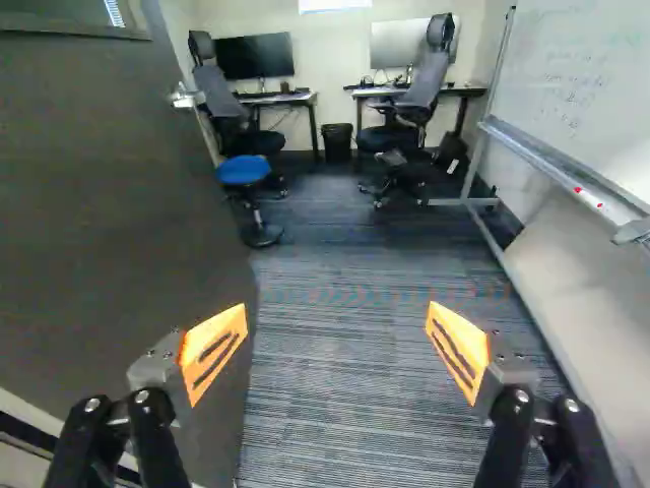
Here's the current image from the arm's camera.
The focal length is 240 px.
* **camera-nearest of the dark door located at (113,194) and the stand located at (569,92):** the dark door
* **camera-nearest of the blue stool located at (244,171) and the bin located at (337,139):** the blue stool
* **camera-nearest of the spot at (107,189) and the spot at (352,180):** the spot at (107,189)
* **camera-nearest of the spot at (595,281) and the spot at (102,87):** the spot at (102,87)
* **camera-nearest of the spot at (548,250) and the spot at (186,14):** the spot at (548,250)
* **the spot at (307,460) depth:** 81 cm
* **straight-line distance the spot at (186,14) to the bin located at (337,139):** 182 cm
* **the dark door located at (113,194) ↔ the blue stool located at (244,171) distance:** 110 cm
